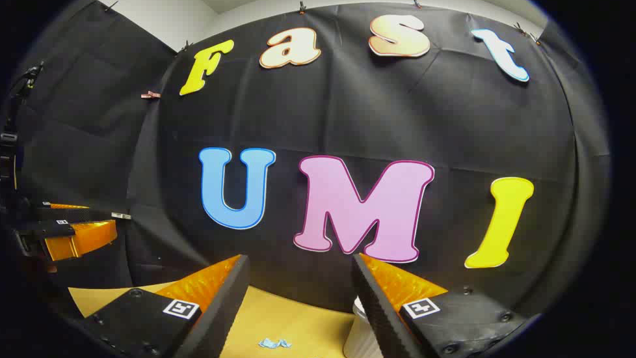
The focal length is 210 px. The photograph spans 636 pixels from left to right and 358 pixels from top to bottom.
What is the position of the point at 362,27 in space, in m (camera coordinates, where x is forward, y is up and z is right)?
(0.541, 0.602, 0.178)

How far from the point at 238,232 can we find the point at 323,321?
1.524 feet

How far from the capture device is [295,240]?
0.608 metres

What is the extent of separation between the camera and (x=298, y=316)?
1.834 ft

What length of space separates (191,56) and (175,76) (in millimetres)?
168

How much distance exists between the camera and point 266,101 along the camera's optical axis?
659 millimetres

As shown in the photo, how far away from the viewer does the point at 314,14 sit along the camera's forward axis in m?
0.615

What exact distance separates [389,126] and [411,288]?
19.60 inches

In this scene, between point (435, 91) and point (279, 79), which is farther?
point (279, 79)

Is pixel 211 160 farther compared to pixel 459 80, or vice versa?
pixel 211 160

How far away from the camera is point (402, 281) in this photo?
0.105 metres

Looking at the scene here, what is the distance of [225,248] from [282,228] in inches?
10.56

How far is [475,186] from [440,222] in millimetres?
142

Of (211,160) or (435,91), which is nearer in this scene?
(435,91)

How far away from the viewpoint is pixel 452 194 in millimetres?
451

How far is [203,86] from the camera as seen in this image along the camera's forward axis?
2.553ft

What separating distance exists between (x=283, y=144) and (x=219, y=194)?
12.67 inches

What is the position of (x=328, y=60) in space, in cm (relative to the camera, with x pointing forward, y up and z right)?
(58.1, 44.0, 4.5)

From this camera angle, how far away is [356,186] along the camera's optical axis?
54.7 cm

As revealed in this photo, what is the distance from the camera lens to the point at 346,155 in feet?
1.834

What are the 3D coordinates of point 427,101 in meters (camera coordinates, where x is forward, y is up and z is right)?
(0.474, 0.232, 0.305)
